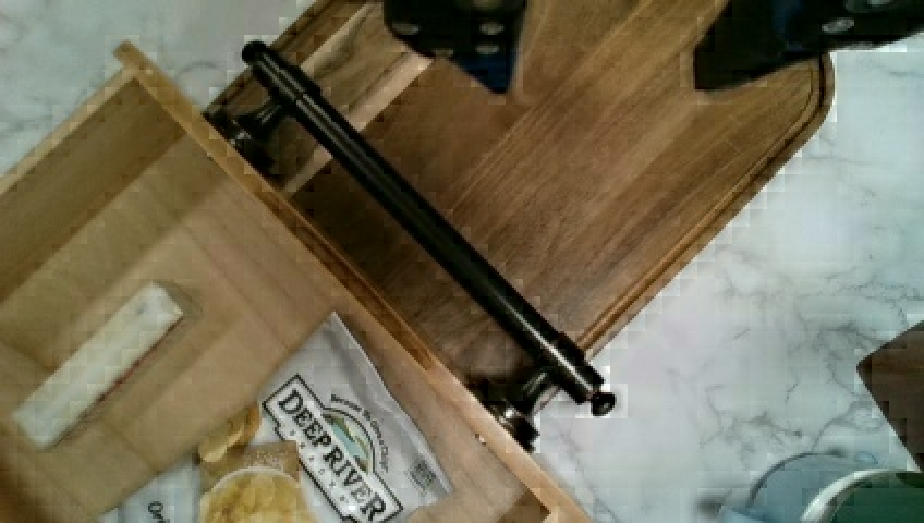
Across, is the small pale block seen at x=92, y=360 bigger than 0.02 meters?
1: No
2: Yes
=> 2
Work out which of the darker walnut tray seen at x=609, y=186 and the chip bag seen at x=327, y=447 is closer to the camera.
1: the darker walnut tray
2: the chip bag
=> 2
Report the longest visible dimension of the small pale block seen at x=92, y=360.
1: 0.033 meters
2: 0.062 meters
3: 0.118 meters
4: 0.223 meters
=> 3
